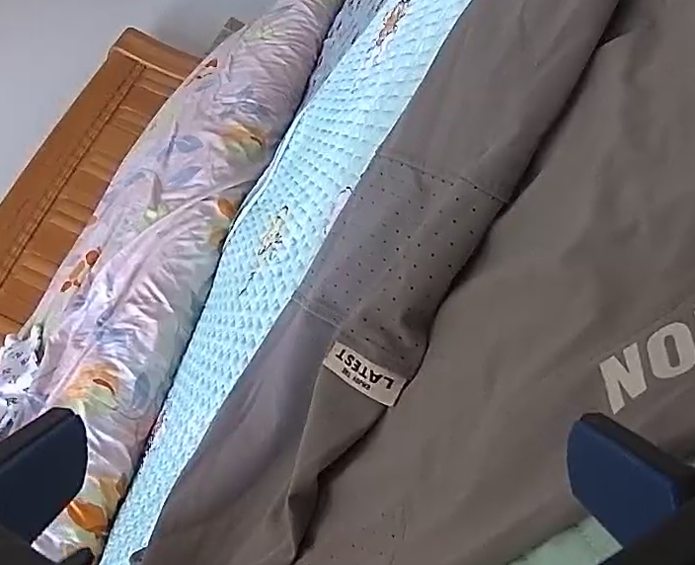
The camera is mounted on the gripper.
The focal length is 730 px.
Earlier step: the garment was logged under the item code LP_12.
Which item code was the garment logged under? The garment was logged under the code LP_12.
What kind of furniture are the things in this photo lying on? A bed
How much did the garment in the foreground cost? Can't tell from the photo
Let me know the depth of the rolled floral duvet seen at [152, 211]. about 49.5 inches
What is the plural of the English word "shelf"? The plural of "shelf" is "shelves".
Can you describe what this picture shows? A greyish-brown garment with printed lettering is spread out in front of two dark blue gripper jaws, with textured pale blue bedding, a floral cover and a wooden board behind it.
